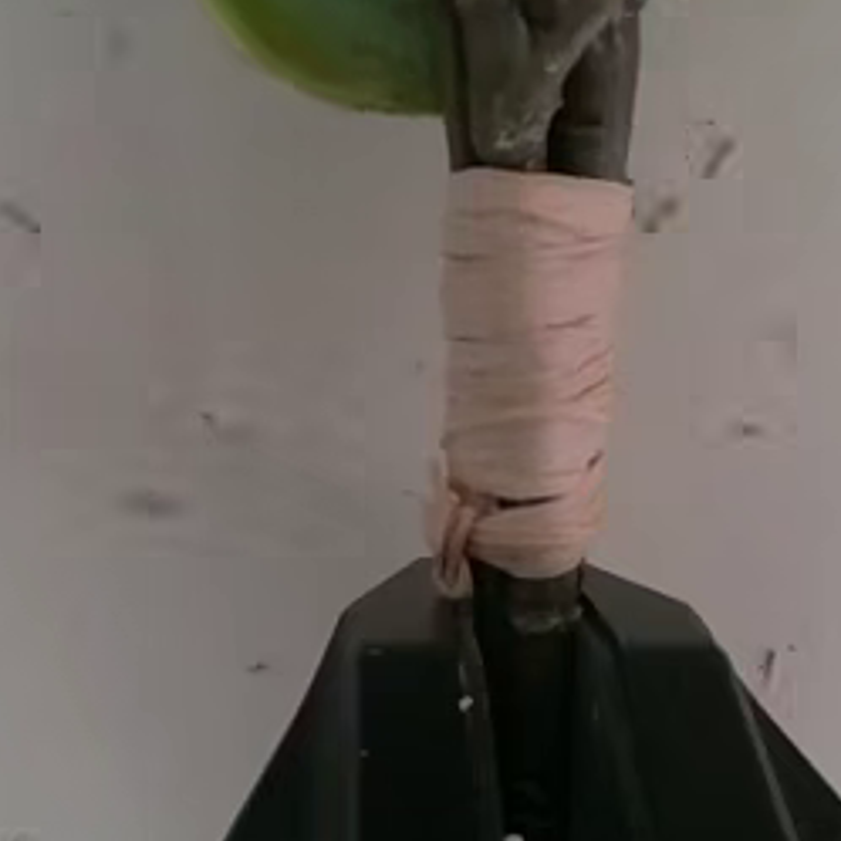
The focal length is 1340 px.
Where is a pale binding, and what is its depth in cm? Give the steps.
Position in the image: (528, 390)
Edges: (504, 567), (543, 174)
Span in pixels = sqrt((543 - 504)^2 + (567 - 174)^2) = 395 px
True span ≈ 2.5 cm
Depth = focal length * true span / span in pixels = 1340 * 2.5 / 395 = 8.5 cm
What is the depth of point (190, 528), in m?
0.12
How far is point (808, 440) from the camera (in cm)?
12.4
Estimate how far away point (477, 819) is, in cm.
6.9
